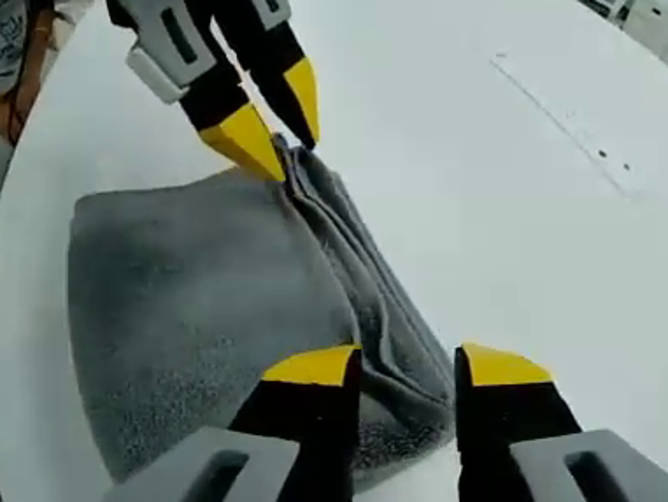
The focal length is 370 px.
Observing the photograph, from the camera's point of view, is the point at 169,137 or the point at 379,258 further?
the point at 169,137

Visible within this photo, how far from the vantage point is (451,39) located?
0.416 m

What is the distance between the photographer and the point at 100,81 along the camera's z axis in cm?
32.6

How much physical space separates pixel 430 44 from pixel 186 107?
36.8 cm

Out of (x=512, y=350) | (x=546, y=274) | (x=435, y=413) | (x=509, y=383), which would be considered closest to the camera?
(x=509, y=383)

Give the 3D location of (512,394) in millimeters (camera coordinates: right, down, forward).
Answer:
(42, 37, 80)

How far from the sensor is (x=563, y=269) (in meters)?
0.232

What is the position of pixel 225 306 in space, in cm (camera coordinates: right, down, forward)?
(-5.7, 3.0, 18.9)

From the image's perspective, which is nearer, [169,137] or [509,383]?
[509,383]

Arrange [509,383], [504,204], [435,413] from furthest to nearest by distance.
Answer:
[504,204], [435,413], [509,383]

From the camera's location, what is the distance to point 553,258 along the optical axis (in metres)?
0.237

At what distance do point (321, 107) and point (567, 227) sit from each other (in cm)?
23.3

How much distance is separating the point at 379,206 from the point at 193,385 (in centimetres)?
16.8

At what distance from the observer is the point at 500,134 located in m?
0.309

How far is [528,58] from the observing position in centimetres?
41.1

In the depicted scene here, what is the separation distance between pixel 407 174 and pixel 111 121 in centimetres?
27.6

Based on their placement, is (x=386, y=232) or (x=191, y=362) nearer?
(x=191, y=362)

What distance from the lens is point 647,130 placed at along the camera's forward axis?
1.135ft

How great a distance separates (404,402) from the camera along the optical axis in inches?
6.54

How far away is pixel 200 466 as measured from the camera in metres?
0.057

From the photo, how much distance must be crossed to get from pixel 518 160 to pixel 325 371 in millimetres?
275

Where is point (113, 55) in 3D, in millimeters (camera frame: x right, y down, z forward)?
(-288, -221, 357)

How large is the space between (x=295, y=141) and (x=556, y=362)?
0.817ft
